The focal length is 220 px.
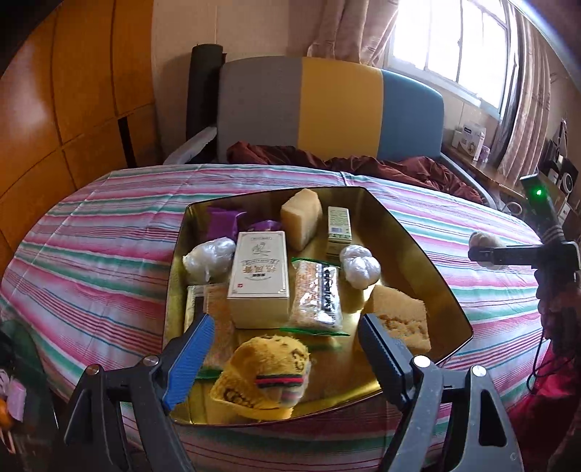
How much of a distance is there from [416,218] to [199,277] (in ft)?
1.278

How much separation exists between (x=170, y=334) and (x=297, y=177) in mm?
395

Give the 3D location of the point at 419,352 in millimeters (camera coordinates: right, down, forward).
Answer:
(122, 90, 162)

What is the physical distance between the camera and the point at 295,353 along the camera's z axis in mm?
144

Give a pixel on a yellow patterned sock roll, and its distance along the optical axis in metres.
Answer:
[268, 378], 0.131 metres

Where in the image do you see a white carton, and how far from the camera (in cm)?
[259,276], 19.5 cm

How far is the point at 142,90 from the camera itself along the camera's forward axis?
79.4cm

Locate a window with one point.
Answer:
(446, 40)

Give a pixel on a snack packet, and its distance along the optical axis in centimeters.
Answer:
[317,294], 21.2 centimeters

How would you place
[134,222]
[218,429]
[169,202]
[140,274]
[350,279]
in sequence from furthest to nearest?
1. [169,202]
2. [134,222]
3. [140,274]
4. [350,279]
5. [218,429]

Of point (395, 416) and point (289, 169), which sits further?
point (289, 169)

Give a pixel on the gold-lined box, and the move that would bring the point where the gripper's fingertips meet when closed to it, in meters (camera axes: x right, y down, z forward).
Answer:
(417,251), offset (0.158, -0.037, 0.105)

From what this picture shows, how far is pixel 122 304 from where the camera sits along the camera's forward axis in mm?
220

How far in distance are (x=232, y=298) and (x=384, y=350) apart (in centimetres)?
12.8

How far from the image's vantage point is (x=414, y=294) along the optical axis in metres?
0.244

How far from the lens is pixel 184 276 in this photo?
0.230 metres

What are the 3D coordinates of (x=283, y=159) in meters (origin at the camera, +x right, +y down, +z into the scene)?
(-0.008, -0.254, 0.573)

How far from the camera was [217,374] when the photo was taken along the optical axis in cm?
16.2

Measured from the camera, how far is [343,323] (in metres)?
0.222

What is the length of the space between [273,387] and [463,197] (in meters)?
0.885

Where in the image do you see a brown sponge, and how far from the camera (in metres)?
[399, 320], 0.179 metres

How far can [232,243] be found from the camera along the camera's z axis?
262 millimetres
